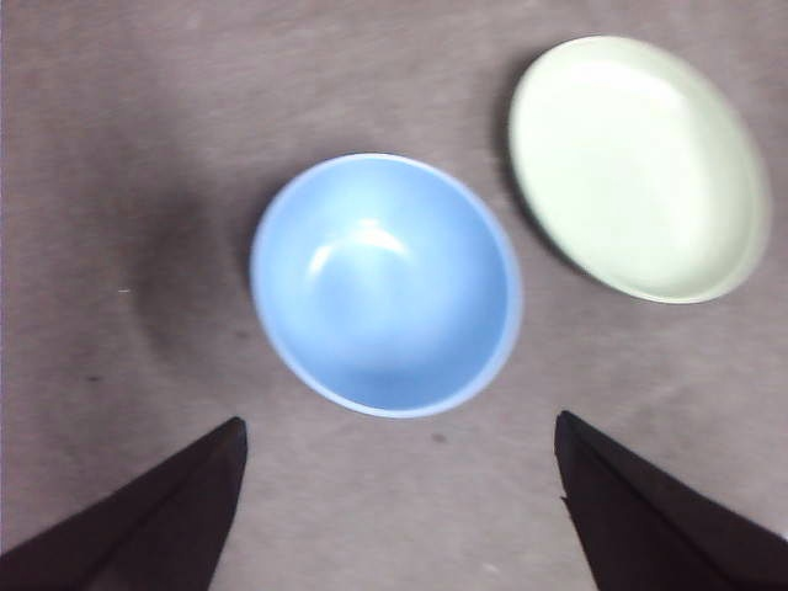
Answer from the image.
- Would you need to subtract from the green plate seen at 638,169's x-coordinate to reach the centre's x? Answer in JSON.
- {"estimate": "yes"}
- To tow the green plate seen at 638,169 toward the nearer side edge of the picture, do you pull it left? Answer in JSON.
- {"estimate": "no"}
